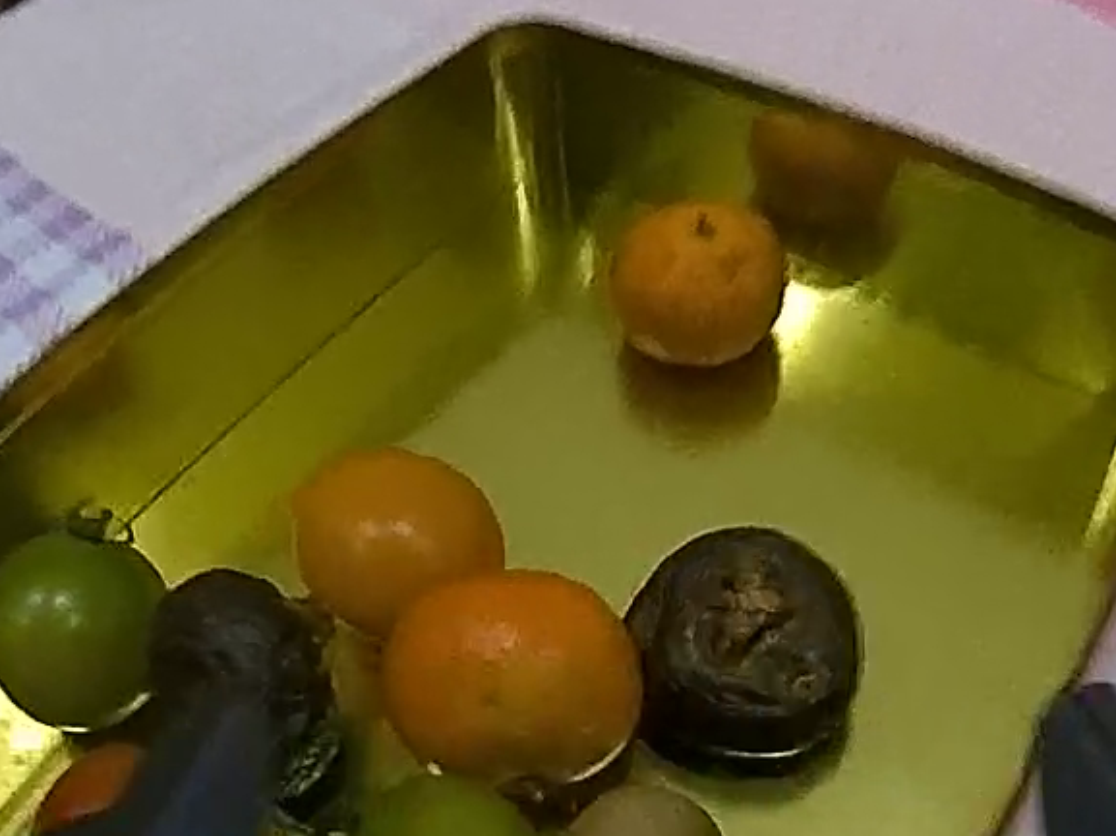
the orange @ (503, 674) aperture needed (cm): 3.9
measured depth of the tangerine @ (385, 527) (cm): 19.3
